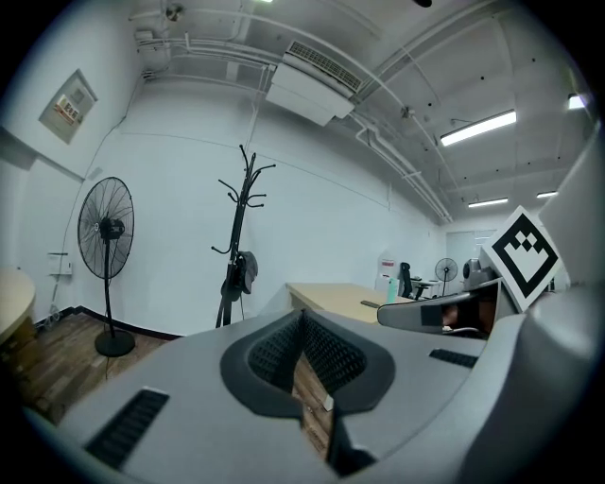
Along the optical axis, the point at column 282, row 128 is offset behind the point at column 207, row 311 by forty-three centimetres.
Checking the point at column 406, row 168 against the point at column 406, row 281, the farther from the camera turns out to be the point at column 406, row 281.
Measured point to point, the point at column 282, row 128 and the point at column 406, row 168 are two hundred forty centimetres apart.
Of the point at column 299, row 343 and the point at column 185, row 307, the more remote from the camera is the point at column 185, row 307.
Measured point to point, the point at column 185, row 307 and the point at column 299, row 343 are one hundred seventy-one centimetres apart.
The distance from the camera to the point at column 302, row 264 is one hundred seventy-five centimetres.
